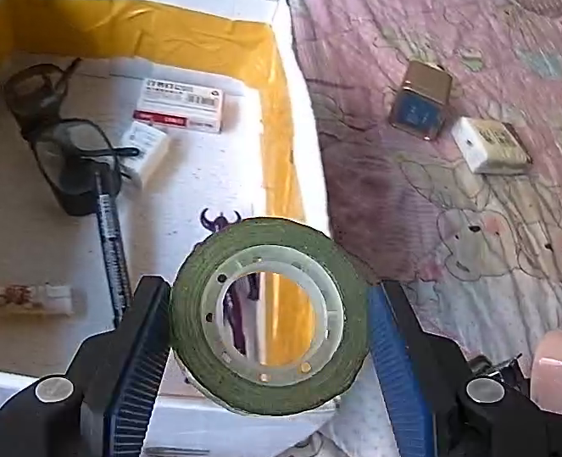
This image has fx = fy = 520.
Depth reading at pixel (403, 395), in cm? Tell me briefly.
Pixel (403, 395) has a depth from the camera of 9.1 centimeters.
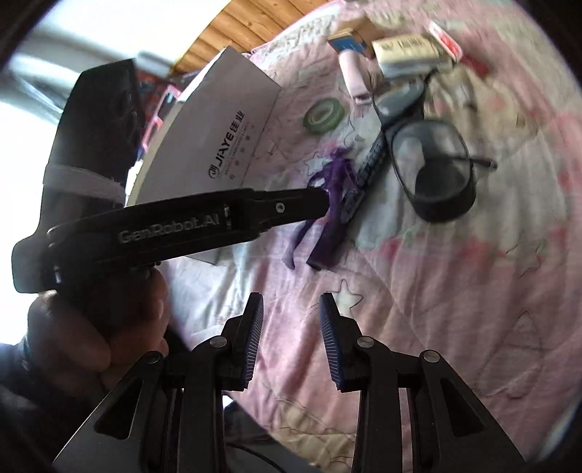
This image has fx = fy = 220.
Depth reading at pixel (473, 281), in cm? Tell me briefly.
Pixel (473, 281) has a depth from the camera of 9.2 centimeters.
